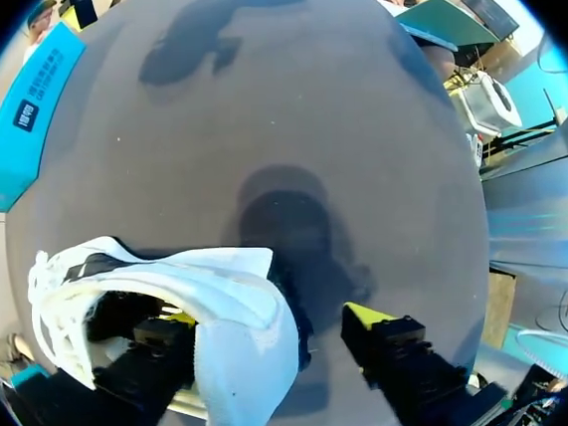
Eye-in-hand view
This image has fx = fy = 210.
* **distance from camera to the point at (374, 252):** 6in
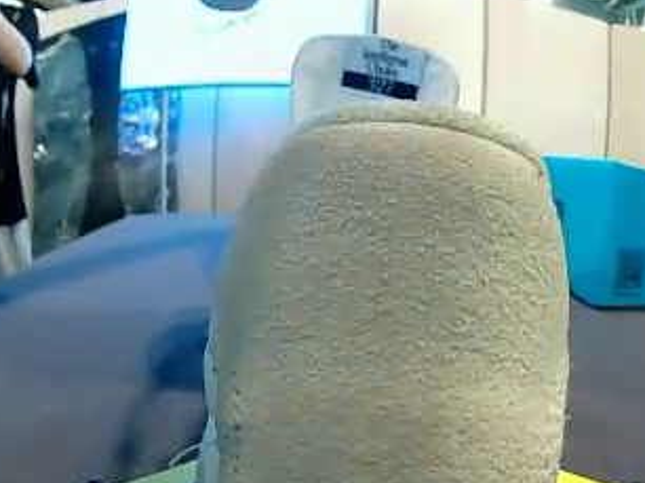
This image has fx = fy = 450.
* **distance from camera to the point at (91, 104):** 81in
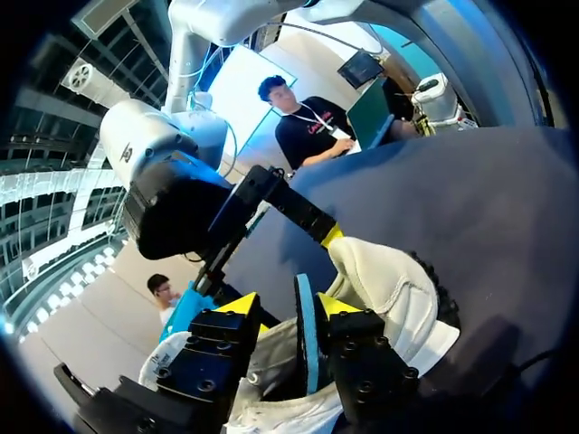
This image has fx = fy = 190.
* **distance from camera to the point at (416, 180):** 9in
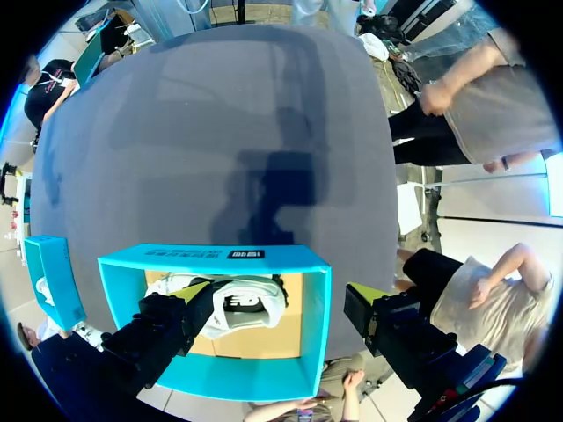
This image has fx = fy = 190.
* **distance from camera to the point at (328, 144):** 14in
